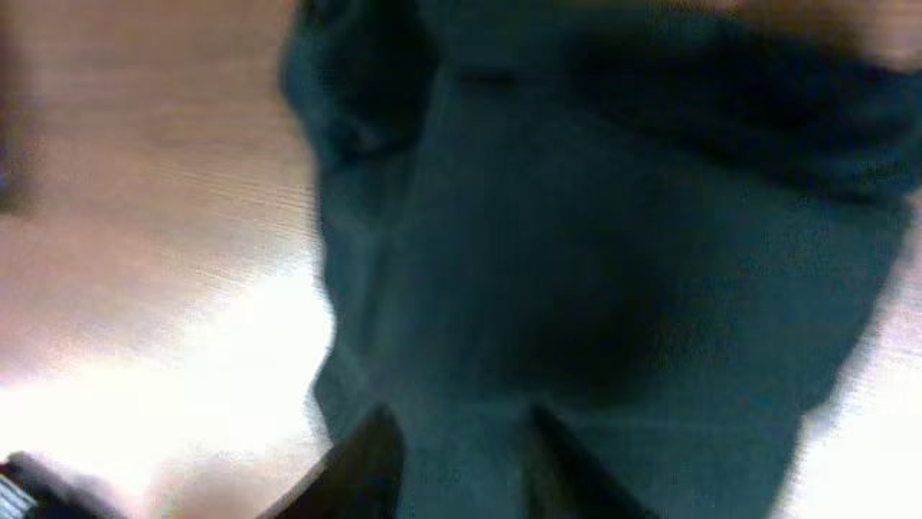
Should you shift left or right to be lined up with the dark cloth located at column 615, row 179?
Going by the photo, right.
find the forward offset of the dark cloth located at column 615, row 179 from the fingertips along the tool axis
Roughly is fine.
0.06 m.
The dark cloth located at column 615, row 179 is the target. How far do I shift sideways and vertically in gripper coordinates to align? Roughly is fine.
Shift 0.05 m to the right and 0.04 m up.
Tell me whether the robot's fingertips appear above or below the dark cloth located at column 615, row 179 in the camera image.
In the camera image, the robot's fingertips are below the dark cloth located at column 615, row 179.
